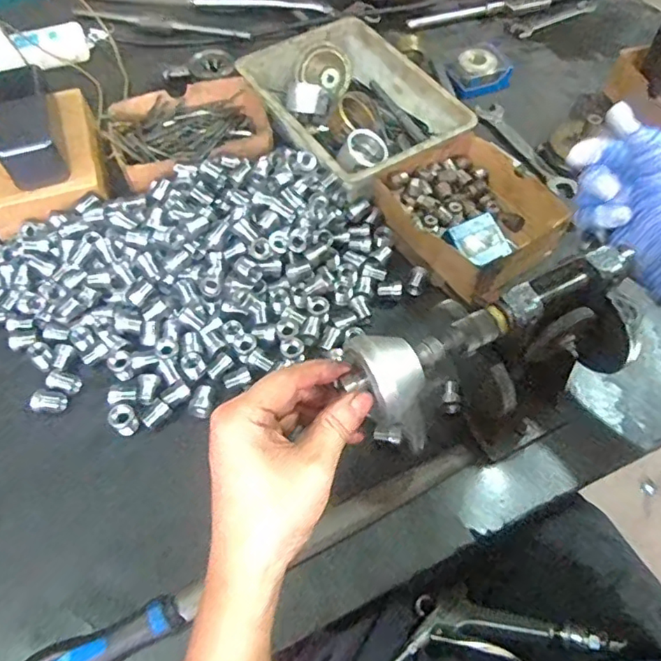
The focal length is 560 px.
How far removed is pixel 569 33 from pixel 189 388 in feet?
2.46

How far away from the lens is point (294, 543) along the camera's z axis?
0.27m

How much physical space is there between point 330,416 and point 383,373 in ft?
0.12

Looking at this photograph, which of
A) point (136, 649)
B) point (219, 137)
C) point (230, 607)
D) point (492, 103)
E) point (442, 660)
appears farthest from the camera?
point (492, 103)

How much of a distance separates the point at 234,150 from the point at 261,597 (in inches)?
18.88

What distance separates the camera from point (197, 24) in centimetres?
82.0

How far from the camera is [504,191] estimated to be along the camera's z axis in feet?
1.97

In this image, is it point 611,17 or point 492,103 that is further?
point 611,17

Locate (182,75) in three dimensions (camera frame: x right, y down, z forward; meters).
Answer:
(-0.190, -0.329, 0.717)

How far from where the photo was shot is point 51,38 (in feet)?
2.51

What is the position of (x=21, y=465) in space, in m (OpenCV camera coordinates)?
(-0.258, 0.112, 0.464)

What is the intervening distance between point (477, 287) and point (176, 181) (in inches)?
12.67

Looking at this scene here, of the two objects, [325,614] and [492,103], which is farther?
[492,103]

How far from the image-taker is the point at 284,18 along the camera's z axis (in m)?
0.82

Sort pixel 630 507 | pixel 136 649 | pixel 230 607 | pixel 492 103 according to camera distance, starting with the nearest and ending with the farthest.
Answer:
1. pixel 230 607
2. pixel 136 649
3. pixel 492 103
4. pixel 630 507

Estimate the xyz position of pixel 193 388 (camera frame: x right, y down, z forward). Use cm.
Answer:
(-11.8, 5.1, 48.1)

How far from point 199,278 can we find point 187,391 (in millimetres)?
114

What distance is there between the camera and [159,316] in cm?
51.3

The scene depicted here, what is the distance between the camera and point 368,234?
0.58 metres

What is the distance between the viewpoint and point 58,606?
1.335 feet

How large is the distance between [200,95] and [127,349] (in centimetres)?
34.7

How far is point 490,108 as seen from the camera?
0.71 metres
